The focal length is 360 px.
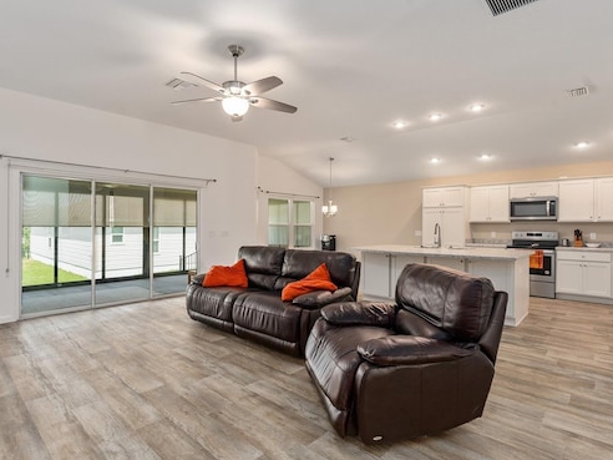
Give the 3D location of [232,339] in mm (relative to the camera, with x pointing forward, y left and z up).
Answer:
(3968, 802, -1190)

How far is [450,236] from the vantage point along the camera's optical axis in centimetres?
754

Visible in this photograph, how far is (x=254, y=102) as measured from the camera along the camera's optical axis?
3.49 metres

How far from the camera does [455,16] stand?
112 inches

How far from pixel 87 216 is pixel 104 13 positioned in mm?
3296

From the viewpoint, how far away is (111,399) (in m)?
2.63

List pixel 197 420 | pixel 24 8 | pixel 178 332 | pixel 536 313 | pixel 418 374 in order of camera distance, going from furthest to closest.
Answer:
pixel 536 313 → pixel 178 332 → pixel 24 8 → pixel 197 420 → pixel 418 374

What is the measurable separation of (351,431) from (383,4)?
293cm

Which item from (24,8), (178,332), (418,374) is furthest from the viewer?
(178,332)

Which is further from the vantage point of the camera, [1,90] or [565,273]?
[565,273]

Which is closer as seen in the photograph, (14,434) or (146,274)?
(14,434)

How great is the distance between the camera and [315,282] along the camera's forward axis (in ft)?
12.3

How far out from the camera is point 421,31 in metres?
3.06

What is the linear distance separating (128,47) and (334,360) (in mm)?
3336

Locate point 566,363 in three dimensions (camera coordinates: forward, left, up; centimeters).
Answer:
(329, -238, -122)

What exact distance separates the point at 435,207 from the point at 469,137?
1863mm

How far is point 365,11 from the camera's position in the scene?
279 centimetres

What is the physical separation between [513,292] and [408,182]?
185 inches

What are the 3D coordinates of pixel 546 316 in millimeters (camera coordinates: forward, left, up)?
(5010, -3352, -1199)

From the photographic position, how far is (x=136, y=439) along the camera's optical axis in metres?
2.15

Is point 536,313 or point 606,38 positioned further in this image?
point 536,313

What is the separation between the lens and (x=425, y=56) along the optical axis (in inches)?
138

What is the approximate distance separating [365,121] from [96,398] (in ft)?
16.0
